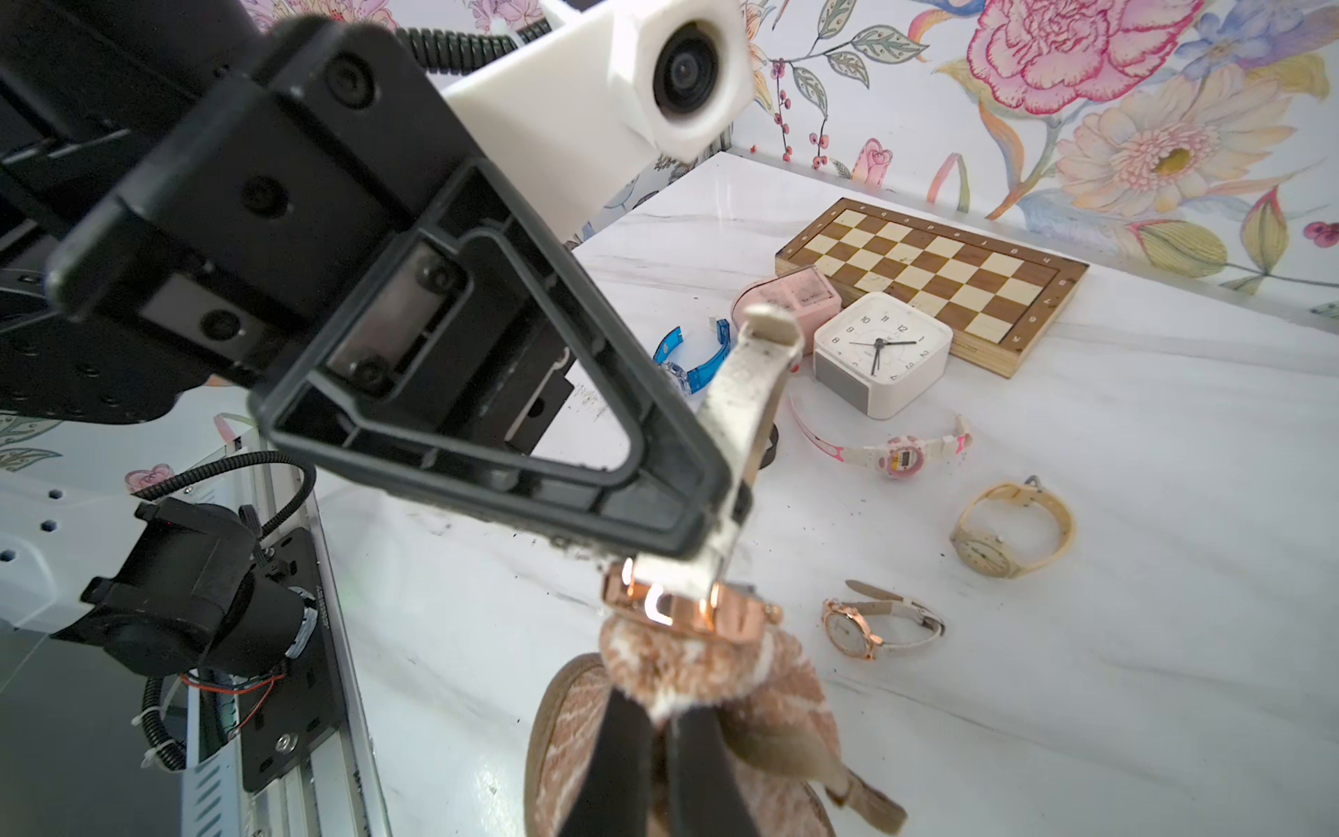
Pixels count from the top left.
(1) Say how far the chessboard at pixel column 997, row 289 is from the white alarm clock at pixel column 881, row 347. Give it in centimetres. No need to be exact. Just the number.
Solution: 12
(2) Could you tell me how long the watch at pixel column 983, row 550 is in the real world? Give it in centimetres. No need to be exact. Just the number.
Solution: 8
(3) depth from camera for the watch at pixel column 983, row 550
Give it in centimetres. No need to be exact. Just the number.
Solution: 30
